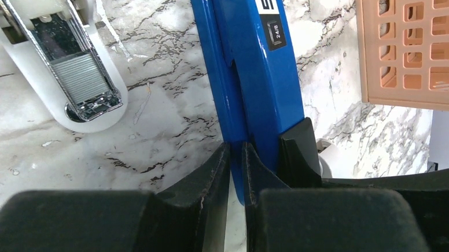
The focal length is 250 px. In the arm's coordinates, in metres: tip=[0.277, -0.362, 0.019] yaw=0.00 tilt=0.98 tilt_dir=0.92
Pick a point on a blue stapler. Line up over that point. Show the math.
Blue stapler: pixel (254, 61)
Going straight down, the gripper lands at: (235, 147)
Gap right in the image ≈ -0.015 m (as if seen from straight overhead; perspective puts the point's pixel right of the landing spot)
Gap up in the image ≈ 0.048 m
Image right, in the arm's axes = (cos(yaw), sin(yaw)) = (cos(0.00), sin(0.00)) = (1.000, 0.000)
Image up, in the arm's axes = (-sin(yaw), cos(yaw)) = (0.000, 1.000)
Move = gap right · image right + gap up · image up = -0.015 · (1.000, 0.000) + 0.048 · (0.000, 1.000) = (-0.015, 0.048) m
Target = tip + move = (0.277, -0.362) + (-0.015, 0.048) = (0.262, -0.314) m
Length of the move = √((-0.015)² + 0.048²) = 0.050 m
Lined up before the move (within 0.02 m)? 0.050 ≥ 0.02, so no
